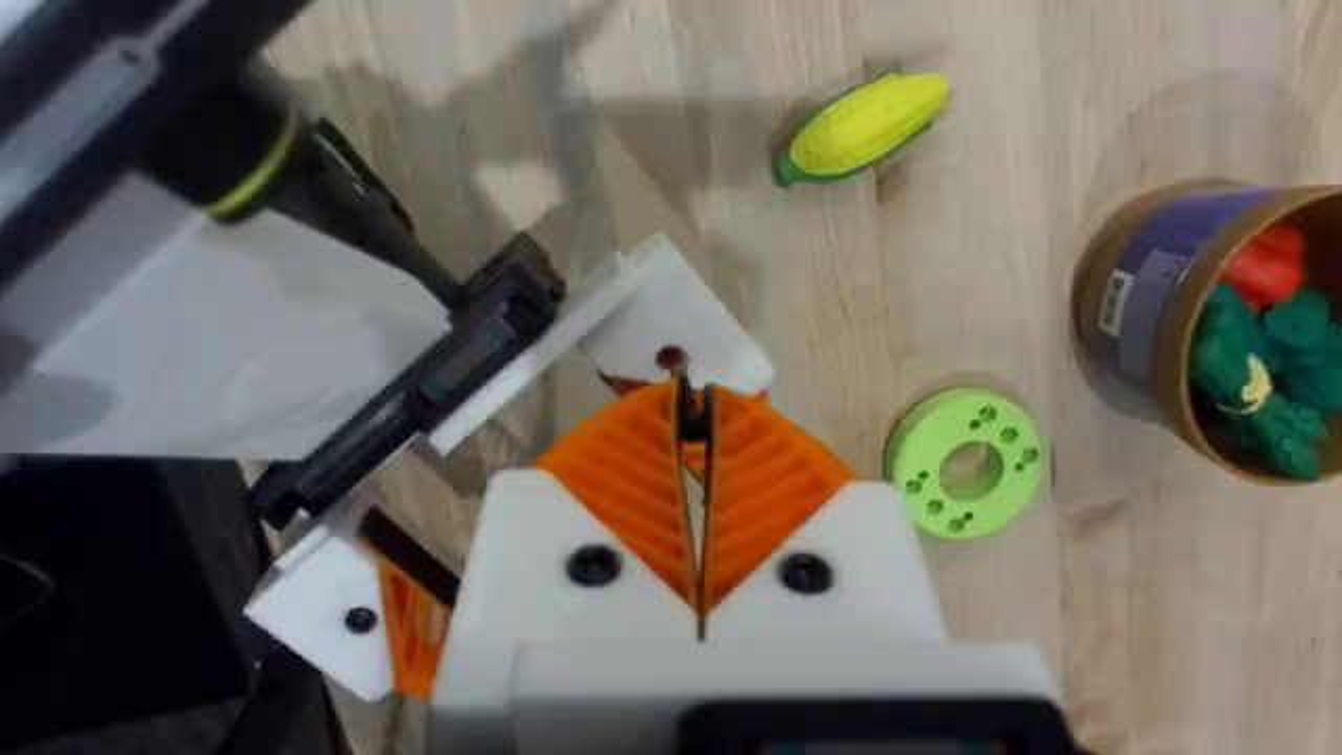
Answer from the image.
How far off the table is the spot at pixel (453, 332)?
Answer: approximately 197 millimetres
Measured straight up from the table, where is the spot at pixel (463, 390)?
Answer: approximately 196 millimetres
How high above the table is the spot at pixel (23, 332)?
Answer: approximately 276 millimetres
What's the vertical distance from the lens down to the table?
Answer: approximately 398 millimetres
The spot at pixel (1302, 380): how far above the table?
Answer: approximately 78 millimetres
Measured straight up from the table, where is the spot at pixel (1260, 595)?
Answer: approximately 0 millimetres
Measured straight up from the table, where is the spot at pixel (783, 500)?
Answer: approximately 282 millimetres
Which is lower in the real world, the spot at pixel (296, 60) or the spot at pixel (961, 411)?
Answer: the spot at pixel (296, 60)
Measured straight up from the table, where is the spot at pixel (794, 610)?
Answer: approximately 308 millimetres
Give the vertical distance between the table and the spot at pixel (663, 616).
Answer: approximately 309 millimetres
